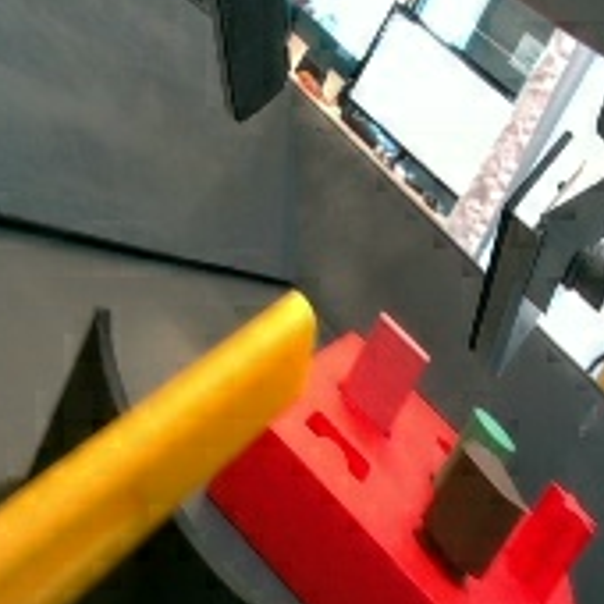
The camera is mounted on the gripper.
| the spot at pixel column 421, row 51 farther than the spot at pixel column 286, row 147 by | 191.6 centimeters |
| 3D dist the spot at pixel column 421, row 51 to the spot at pixel column 8, row 26 | 246.5 centimeters |
| more distant of the spot at pixel column 278, row 172 / the spot at pixel column 179, row 520 | The spot at pixel column 278, row 172 |
| the spot at pixel column 545, row 87 z distance from camera | 60.9 centimeters |
| distance between the spot at pixel column 179, row 520 and the spot at pixel column 545, row 87 | 57.3 centimeters |
| the spot at pixel column 94, row 573 depth | 17.6 centimeters |
| the spot at pixel column 8, row 26 distance to camera | 39.2 centimeters |
